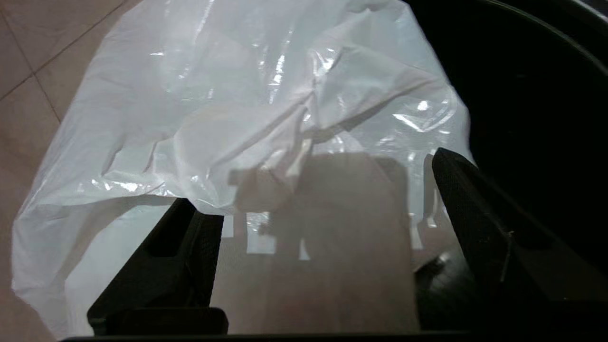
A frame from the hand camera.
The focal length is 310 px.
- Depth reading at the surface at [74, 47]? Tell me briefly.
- Approximately 51.3 centimeters.
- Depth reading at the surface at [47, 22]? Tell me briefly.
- Approximately 53.0 centimeters.
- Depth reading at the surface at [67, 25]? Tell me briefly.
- Approximately 52.1 centimeters.
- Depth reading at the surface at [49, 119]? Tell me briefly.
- Approximately 50.5 centimeters.
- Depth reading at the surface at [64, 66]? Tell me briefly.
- Approximately 51.2 centimeters.
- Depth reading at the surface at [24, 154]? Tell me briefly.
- Approximately 50.5 centimeters.
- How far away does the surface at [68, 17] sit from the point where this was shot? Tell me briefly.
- 52.3 centimeters from the camera.
